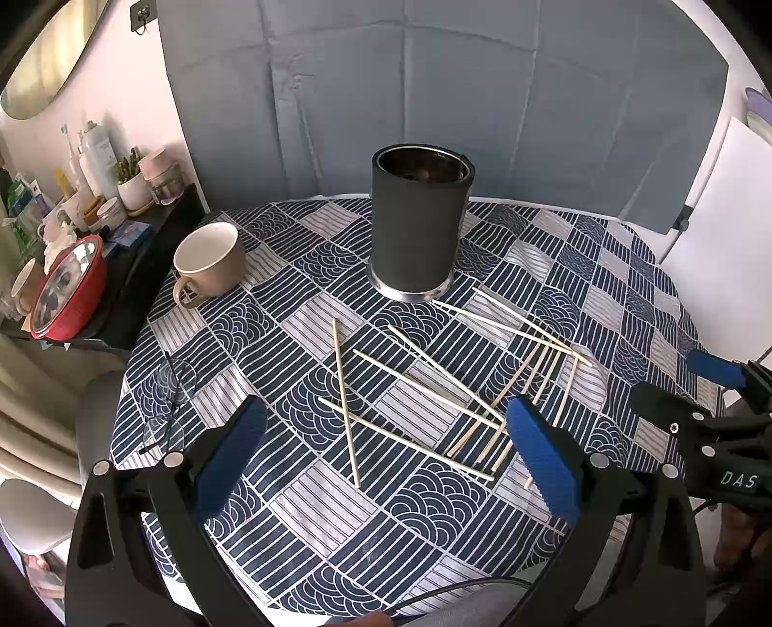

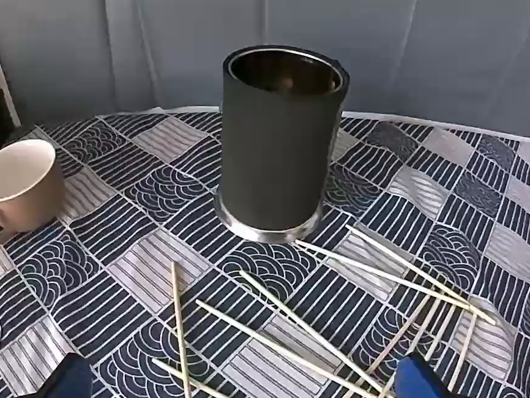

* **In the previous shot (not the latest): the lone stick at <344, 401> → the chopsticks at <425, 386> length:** 9 centimetres.
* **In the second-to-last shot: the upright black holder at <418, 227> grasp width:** 10 centimetres.
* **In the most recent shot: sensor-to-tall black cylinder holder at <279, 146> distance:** 30 centimetres.
